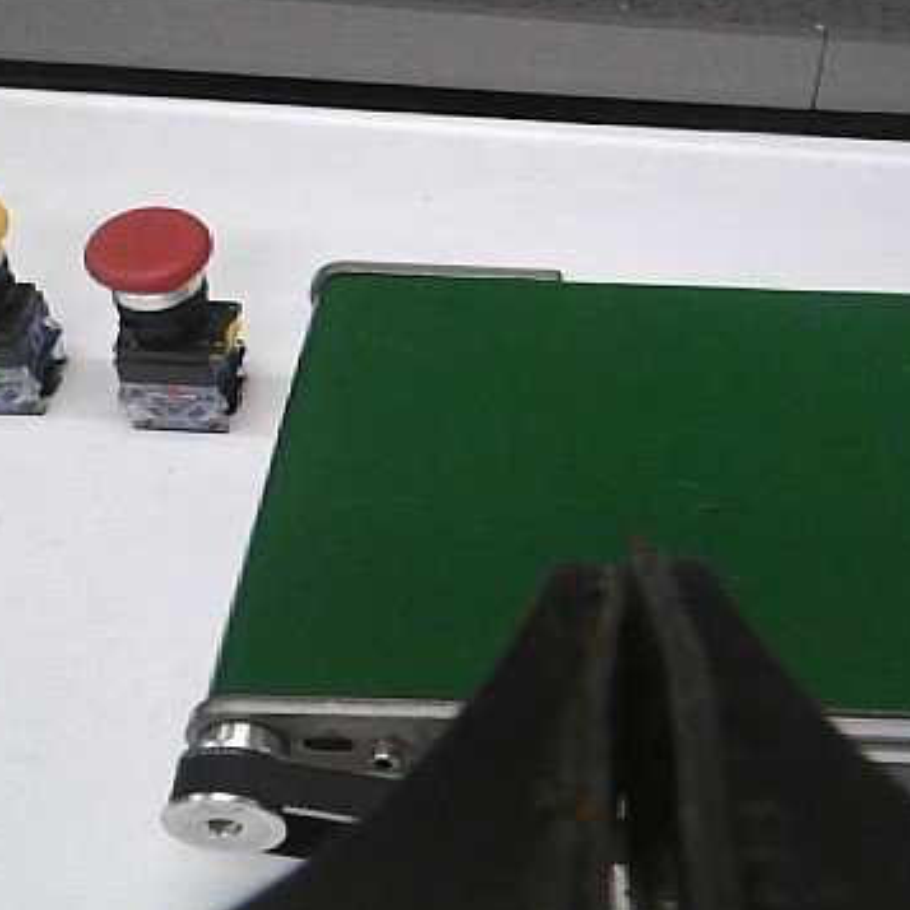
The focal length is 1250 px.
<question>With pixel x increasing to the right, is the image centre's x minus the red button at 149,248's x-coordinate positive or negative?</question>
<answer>positive</answer>
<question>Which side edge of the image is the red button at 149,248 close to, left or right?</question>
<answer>left</answer>
